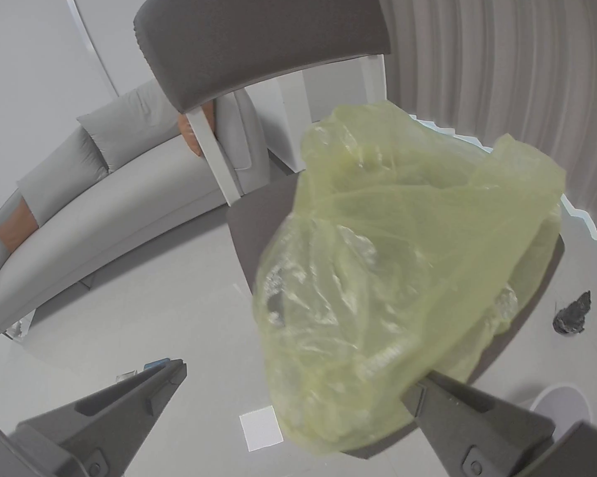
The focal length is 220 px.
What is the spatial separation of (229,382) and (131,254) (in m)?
1.03

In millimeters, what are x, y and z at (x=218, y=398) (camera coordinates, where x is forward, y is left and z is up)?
(497, 224, -459)

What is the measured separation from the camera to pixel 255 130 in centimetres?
81.9

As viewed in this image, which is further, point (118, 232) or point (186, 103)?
point (118, 232)

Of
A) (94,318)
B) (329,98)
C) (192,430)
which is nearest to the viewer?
(192,430)

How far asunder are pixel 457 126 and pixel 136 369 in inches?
89.48

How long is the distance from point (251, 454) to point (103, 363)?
0.74 metres

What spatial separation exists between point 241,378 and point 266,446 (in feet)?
0.67

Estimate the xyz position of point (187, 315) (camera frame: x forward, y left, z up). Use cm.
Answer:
(71.7, 41.6, -28.9)

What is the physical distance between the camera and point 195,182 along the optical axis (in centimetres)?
83.2

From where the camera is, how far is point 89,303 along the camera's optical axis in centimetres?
85.4

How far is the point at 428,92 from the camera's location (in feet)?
4.47

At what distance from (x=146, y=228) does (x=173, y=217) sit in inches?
5.81

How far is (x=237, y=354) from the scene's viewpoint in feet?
1.93

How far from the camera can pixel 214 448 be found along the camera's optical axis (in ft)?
1.28

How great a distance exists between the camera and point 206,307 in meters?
0.73

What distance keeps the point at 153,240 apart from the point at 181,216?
38.1 centimetres

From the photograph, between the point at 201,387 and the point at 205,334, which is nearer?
the point at 201,387

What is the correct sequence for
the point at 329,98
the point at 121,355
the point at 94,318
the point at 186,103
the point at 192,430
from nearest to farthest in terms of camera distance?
the point at 186,103, the point at 192,430, the point at 121,355, the point at 94,318, the point at 329,98

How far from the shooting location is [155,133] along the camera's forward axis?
102.0 cm

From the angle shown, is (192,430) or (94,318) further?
(94,318)

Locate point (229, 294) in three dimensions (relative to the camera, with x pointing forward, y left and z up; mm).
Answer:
(757, 254, -208)

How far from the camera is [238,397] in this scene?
0.49m
